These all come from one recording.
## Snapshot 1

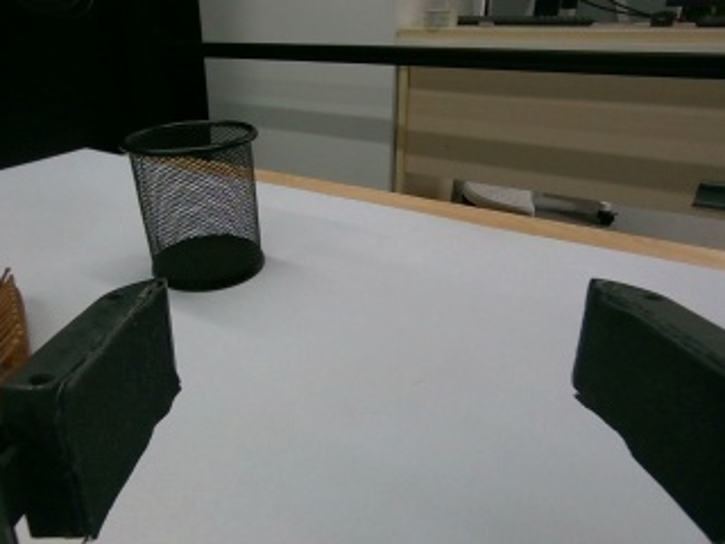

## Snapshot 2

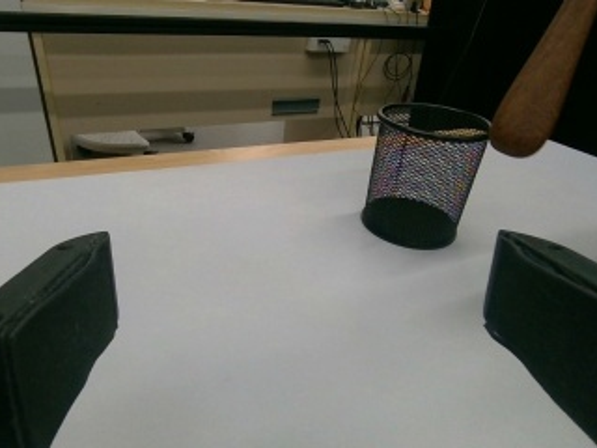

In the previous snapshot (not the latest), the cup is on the left.
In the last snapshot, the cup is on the right.
